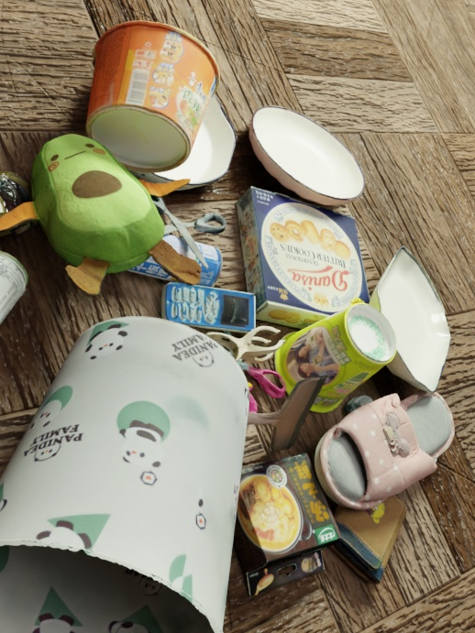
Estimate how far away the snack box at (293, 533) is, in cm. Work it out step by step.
Edges: (261, 462), (296, 580)
Real size across the line of sight ≈ 13.5 cm
Size in the image = √((296 - 261)² + (580 - 462)²) = 123 px
Focal length ≈ 840 px
Depth = focal length × real size / size in the image = 840 × 13.5 / 123 = 92.2 cm
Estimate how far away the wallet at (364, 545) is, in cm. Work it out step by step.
Edges: (377, 506), (377, 583)
Real size across the line of sight ≈ 9.1 cm
Size in the image = 583 - 506 = 77 px
Depth = focal length × real size / size in the image = 840 × 9.1 / 77 = 99.3 cm
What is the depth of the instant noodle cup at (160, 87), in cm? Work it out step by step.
Edges: (152, 21), (152, 172)
Real size across the line of sight ≈ 17.3 cm
Size in the image = 172 - 21 = 151 px
Depth = focal length × real size / size in the image = 840 × 17.3 / 151 = 96.2 cm
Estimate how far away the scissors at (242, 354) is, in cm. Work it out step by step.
Edges: (211, 331), (257, 412)
Real size across the line of sight ≈ 11.2 cm
Size in the image = √((257 - 211)² + (412 - 331)²) = 93 px
Depth = focal length × real size / size in the image = 840 × 11.2 / 93 = 101.2 cm
